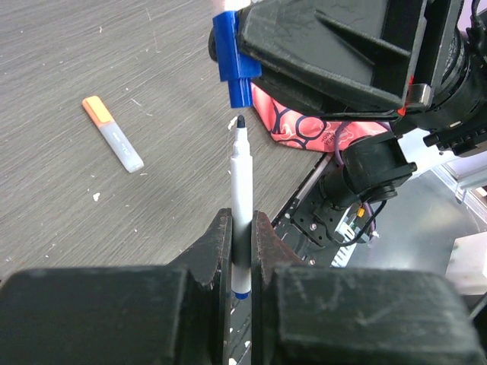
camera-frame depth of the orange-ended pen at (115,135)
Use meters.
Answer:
approx. 0.386 meters
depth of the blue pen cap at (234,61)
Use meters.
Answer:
approx. 0.104 meters
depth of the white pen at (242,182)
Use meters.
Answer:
approx. 0.122 meters
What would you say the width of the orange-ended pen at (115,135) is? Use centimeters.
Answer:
approx. 2.3 centimeters
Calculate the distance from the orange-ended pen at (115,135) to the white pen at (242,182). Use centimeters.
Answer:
approx. 31.8 centimeters
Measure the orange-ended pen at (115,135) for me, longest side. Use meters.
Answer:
approx. 0.116 meters
